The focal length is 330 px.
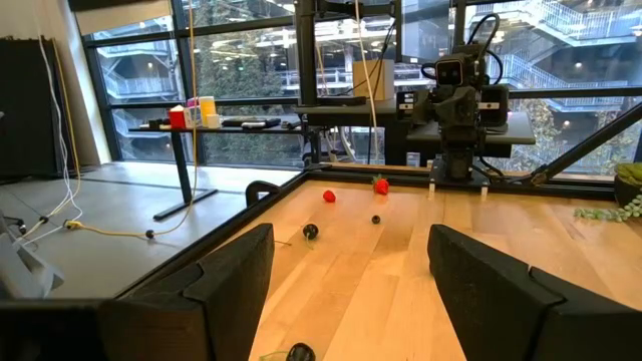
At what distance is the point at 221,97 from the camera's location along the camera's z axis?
339.0 centimetres

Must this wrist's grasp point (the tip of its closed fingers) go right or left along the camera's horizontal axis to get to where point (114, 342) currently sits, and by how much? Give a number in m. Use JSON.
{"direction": "left", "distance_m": 0.035}

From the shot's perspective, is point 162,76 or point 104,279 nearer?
point 104,279

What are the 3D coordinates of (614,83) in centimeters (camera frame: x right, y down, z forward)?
(227.7, -78.5, 252.2)

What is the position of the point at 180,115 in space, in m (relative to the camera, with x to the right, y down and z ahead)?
(-0.952, -0.451, 2.143)

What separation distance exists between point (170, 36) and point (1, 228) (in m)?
2.890

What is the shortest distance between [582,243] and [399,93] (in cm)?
37.5

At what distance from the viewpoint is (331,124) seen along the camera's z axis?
1.169m

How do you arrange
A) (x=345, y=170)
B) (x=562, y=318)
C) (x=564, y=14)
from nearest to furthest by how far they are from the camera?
(x=562, y=318)
(x=345, y=170)
(x=564, y=14)

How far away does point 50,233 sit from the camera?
2229mm

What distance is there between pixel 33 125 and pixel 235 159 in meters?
1.750

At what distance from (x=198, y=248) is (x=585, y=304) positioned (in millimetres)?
487

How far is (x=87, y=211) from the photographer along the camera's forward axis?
100.99 inches

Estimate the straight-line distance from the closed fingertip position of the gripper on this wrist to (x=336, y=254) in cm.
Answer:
37.7

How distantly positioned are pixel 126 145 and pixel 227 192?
1705mm

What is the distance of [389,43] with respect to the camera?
1.137 m

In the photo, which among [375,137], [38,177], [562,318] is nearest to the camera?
[562,318]

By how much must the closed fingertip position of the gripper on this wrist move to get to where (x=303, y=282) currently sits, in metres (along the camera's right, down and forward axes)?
(-0.036, 0.107, 0.305)

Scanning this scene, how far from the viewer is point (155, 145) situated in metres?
3.638

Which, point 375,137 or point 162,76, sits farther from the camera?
point 162,76

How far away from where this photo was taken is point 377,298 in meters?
0.379

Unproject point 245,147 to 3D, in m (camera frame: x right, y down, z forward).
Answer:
(-0.835, -0.382, 3.452)

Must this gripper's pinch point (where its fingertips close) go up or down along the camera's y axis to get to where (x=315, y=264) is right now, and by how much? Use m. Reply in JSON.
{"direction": "down", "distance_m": 0.093}

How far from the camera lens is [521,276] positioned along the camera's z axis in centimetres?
6.9

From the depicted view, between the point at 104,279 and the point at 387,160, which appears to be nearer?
the point at 387,160

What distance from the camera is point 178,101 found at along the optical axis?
3472mm

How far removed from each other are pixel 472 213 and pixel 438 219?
0.236 ft
